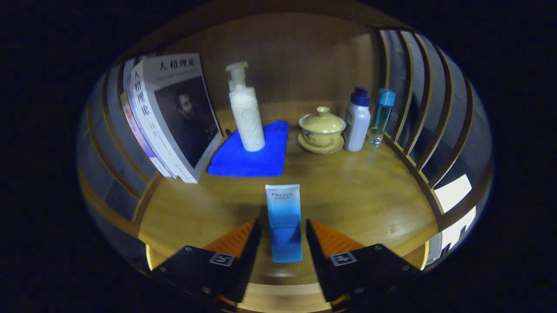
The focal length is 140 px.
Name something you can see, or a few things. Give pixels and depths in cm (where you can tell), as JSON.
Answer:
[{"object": "blue cloth", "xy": [265, 161], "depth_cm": 22.3}, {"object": "white pump bottle", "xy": [246, 117], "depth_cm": 20.6}, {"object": "blue-and-white cosmetic tube", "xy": [283, 208]}, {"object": "clear blue bottle", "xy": [380, 117]}, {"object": "wooden countertop", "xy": [361, 191], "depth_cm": 18.3}]

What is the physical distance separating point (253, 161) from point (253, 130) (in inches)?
2.32

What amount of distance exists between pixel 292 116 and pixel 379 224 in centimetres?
29.7

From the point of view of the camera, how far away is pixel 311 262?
117 millimetres

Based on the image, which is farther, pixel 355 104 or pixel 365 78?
pixel 365 78

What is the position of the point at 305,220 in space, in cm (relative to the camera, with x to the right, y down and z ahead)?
(2.9, 8.2, 16.2)

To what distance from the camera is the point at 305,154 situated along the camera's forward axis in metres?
0.258

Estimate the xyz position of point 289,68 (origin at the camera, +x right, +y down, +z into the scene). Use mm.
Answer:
(13, -213, 225)

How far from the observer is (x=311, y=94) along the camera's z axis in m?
0.271

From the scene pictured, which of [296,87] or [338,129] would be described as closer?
[338,129]

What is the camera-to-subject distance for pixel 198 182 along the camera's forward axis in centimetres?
22.3

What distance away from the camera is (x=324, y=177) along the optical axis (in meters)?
0.213

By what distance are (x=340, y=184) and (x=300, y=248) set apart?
123 mm

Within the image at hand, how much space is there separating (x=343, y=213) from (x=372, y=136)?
0.207m

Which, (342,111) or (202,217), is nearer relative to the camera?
(202,217)

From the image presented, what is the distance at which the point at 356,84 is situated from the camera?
9.61 inches

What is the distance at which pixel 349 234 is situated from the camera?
13.7cm

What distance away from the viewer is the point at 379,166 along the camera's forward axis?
0.702 feet
